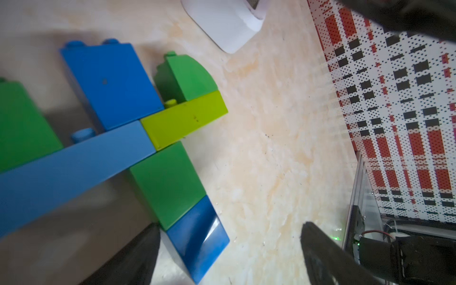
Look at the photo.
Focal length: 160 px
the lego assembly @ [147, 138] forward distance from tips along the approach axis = 0.018 meters.
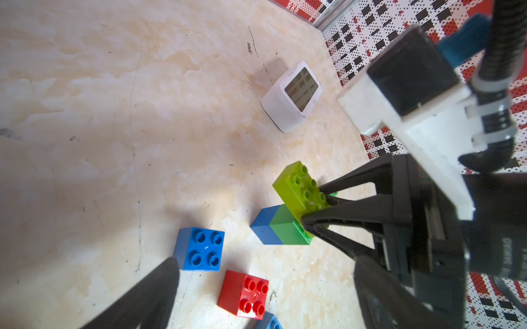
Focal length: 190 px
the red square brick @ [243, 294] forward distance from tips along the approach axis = 0.040 meters.
